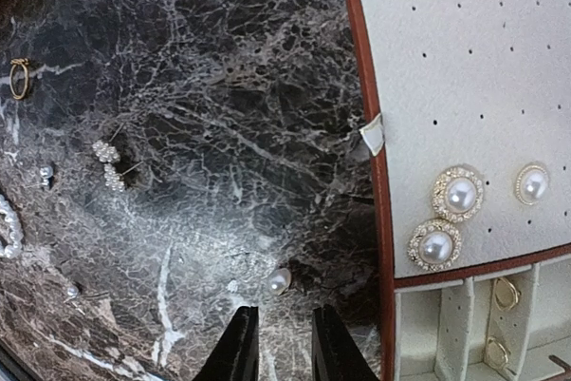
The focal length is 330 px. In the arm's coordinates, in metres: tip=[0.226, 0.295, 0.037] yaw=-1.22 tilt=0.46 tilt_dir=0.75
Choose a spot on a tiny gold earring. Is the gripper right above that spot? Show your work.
Tiny gold earring: pixel (18, 63)
Spot straight below the gripper: (297, 289)
Error right in the image ≈ -0.156 m
Error up in the image ≈ 0.103 m
Image right, in the arm's axes = (cos(yaw), sin(yaw)) = (cos(-1.22), sin(-1.22)) = (0.344, -0.939)
Image up, in the arm's axes = (-sin(yaw), cos(yaw)) = (0.939, 0.344)
Move = error right * image right + error up * image up = -0.156 * (0.344, -0.939) + 0.103 * (0.939, 0.344) = (0.043, 0.182) m
Goal = tip + move = (0.226, 0.295) + (0.043, 0.182) = (0.269, 0.477) m
Distance to move = sqrt(0.043^2 + 0.182^2) = 0.187 m
Lined up (within 0.02 m)? 0.187 >= 0.02, so no
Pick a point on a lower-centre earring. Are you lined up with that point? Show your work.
Lower-centre earring: pixel (435, 244)
Spot straight below the gripper: (297, 289)
Error right in the image ≈ 0.043 m
Error up in the image ≈ 0.027 m
Image right, in the arm's axes = (cos(yaw), sin(yaw)) = (cos(-1.22), sin(-1.22)) = (0.344, -0.939)
Image up, in the arm's axes = (-sin(yaw), cos(yaw)) = (0.939, 0.344)
Move = error right * image right + error up * image up = 0.043 * (0.344, -0.939) + 0.027 * (0.939, 0.344) = (0.040, -0.031) m
Goal = tip + move = (0.226, 0.295) + (0.040, -0.031) = (0.266, 0.264) m
Distance to move = sqrt(0.040^2 + (-0.031)^2) = 0.051 m
Lined up (within 0.02 m)? 0.051 >= 0.02, so no
